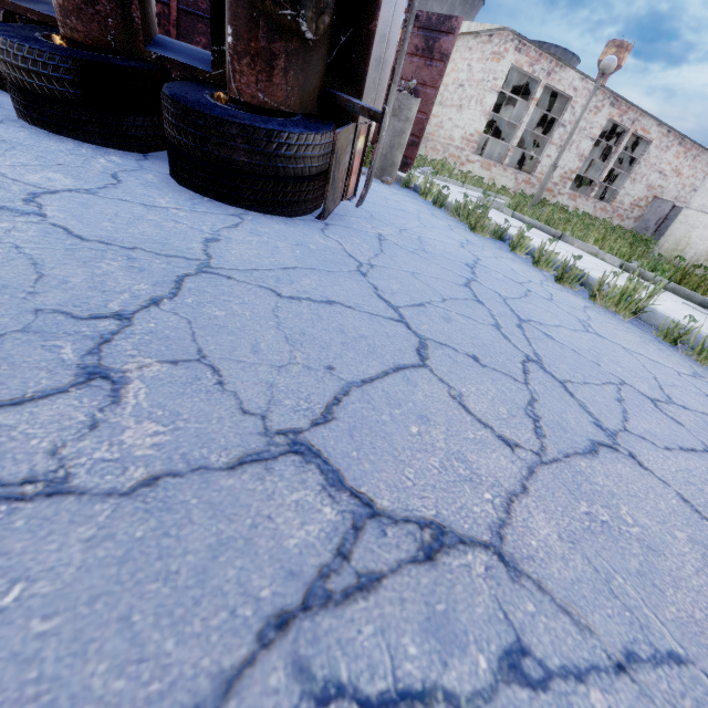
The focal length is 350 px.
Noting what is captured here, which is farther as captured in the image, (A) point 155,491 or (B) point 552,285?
(B) point 552,285

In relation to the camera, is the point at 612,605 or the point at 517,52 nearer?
the point at 612,605

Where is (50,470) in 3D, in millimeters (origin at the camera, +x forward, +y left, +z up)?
(726, 622, -239)

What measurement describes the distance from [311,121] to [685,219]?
816 centimetres

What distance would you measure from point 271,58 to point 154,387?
8.38 feet

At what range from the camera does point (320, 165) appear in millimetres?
2744

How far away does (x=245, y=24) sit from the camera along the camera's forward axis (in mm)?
2324

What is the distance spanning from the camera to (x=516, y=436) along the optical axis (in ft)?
4.23

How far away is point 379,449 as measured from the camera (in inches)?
40.9

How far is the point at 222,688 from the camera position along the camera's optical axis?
540 mm

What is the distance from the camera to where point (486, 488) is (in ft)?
3.40

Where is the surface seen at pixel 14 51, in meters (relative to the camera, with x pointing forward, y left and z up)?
(2.50, 2.40, 2.14)

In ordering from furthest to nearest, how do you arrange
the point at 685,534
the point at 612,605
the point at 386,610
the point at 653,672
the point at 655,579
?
the point at 685,534 > the point at 655,579 > the point at 612,605 > the point at 653,672 > the point at 386,610

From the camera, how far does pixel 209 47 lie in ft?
23.8

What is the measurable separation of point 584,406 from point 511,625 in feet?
3.96

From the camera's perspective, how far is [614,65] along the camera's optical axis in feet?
24.8

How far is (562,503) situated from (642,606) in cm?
28

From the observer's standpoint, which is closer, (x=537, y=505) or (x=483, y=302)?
(x=537, y=505)

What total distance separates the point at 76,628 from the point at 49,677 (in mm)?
57

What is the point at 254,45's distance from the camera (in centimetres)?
237

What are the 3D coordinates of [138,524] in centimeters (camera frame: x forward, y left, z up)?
(69, 42, -33)

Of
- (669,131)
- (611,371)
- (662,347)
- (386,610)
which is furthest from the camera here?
(669,131)

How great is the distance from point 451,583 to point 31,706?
2.34ft
